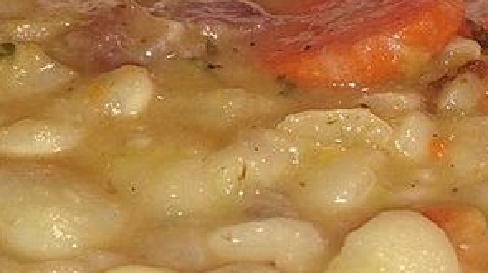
1. Distance of the carrot slice at 364,32 relative to pixel 123,32 (inches)?
1.4 in
2. how far pixel 402,63 from the meat piece at 159,32
Report lengths in inches.
1.4 in
3. How much distance separates the camera from the meat piece at 159,32 (inches)?
11.3 in
4. From the camera, how far is the carrot slice at 364,32 (inches)?
11.1 in
5. how far pixel 394,23 from pixel 450,154
Report lengths in inches.
1.2 in
6. At what distance from the camera does pixel 394,23 appear (inches)?
11.1 in
7. How far does pixel 402,63 lie from the point of view of this shot (inches)?
11.0 in
